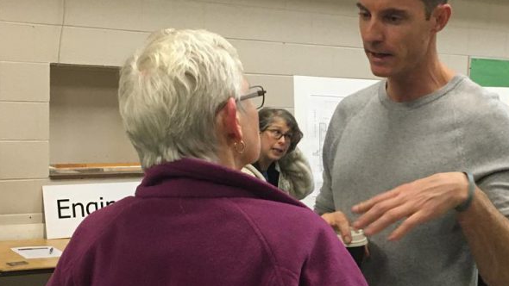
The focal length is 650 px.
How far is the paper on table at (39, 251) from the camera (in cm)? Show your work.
Endpoints: (14, 252), (62, 250)
Physical size ≈ 23.5 cm
Size in the image = √((62 - 14)² + (252 - 250)²) = 48 px
Distance = focal length × physical size / size in the image = 650 × 23.5 / 48 = 318.2 cm
